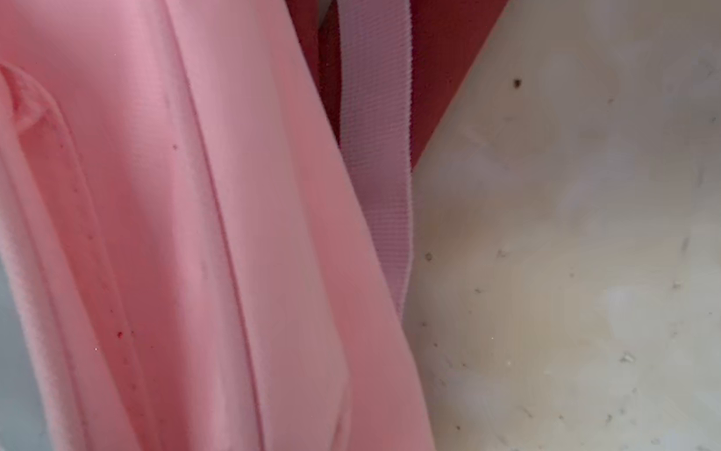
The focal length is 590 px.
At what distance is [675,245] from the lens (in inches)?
6.35

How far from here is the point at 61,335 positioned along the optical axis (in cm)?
8.7

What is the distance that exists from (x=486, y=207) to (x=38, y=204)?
0.123m

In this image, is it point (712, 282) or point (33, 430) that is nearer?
point (33, 430)

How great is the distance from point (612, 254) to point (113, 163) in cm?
12.8

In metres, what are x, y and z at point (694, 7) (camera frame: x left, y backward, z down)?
(-0.076, -0.155, -0.048)

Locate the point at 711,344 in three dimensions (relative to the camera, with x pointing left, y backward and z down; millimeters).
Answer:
(-82, -161, 27)

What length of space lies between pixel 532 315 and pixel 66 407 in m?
0.126

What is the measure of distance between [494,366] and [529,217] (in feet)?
0.133

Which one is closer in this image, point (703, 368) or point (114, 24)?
point (114, 24)

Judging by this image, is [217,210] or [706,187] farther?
[706,187]

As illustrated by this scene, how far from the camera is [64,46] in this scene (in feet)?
0.300

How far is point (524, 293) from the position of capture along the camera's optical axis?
0.569 ft

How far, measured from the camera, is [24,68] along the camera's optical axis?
9.3cm

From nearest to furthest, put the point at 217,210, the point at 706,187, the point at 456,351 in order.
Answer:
the point at 217,210 → the point at 706,187 → the point at 456,351

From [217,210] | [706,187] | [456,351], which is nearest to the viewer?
[217,210]

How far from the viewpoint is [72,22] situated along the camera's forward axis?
3.57 inches

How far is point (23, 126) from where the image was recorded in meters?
0.087

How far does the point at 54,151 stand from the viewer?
9.0 centimetres

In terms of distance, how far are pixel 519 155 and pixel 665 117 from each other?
0.033 m

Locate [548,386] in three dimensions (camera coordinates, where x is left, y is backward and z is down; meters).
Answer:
(-0.049, -0.174, 0.041)

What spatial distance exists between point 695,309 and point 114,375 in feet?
0.453

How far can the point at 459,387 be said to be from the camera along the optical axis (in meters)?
0.182
